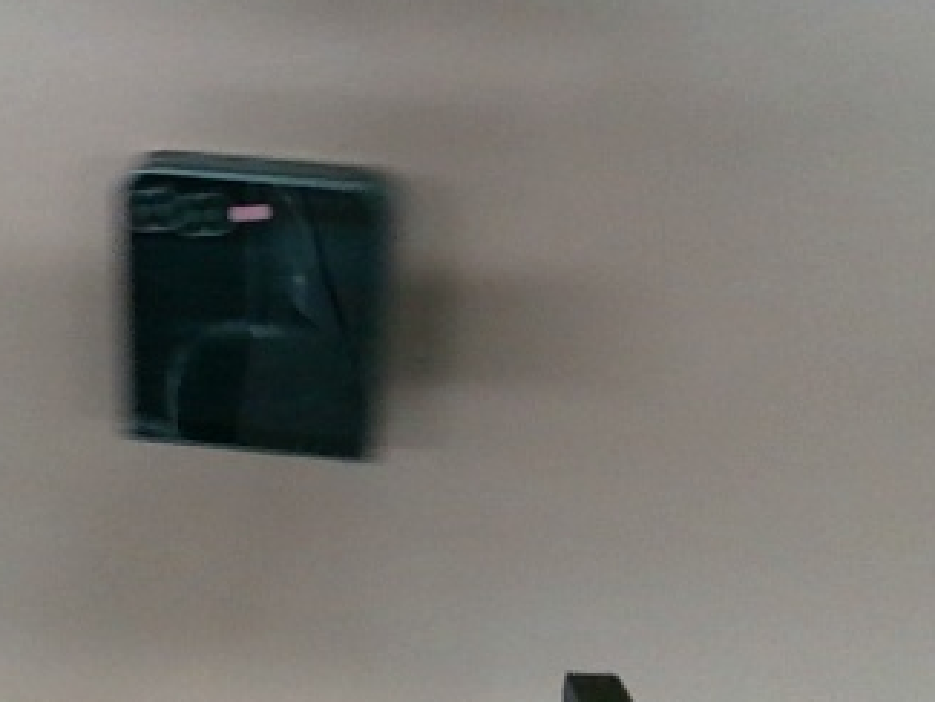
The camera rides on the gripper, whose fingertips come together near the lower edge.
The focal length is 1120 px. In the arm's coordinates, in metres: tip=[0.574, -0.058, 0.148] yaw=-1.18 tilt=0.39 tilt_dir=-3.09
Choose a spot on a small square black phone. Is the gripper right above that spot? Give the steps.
Small square black phone: at (254, 306)
Where the gripper would land: (335, 274)
Offset right in the image ≈ -0.021 m
Offset up in the image ≈ -0.010 m
Image right, in the arm's axes = (cos(yaw), sin(yaw)) = (cos(-1.18), sin(-1.18)) = (0.381, -0.925)
Image up, in the arm's axes = (-sin(yaw), cos(yaw)) = (0.925, 0.381)
Move = offset right × image right + offset up × image up = -0.021 × (0.381, -0.925) + (-0.010) × (0.925, 0.381) = (-0.017, 0.016) m
Goal = tip + move = (0.574, -0.058) + (-0.017, 0.016) = (0.557, -0.042) m
Length of the move = √((-0.017)² + 0.016²) = 0.023 m
Lined up (within 0.02 m)? 0.023 ≥ 0.02, so no
